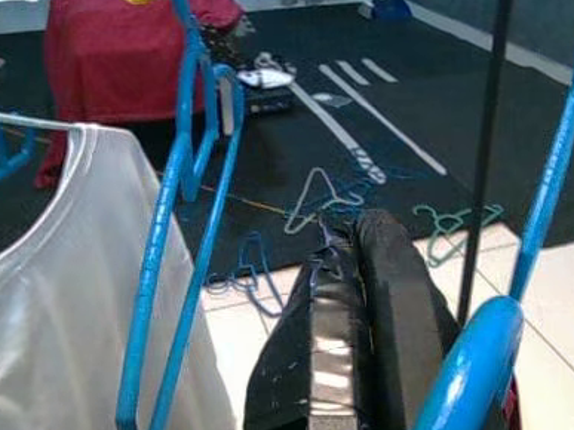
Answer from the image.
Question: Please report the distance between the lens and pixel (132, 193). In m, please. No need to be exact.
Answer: 0.43

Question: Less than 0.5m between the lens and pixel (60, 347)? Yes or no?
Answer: yes

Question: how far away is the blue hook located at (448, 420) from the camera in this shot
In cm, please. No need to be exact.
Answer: 6

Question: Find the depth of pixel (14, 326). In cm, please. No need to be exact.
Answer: 32

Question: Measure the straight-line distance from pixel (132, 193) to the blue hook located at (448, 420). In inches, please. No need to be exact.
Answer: 15

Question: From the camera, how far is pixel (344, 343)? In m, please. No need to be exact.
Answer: 0.08

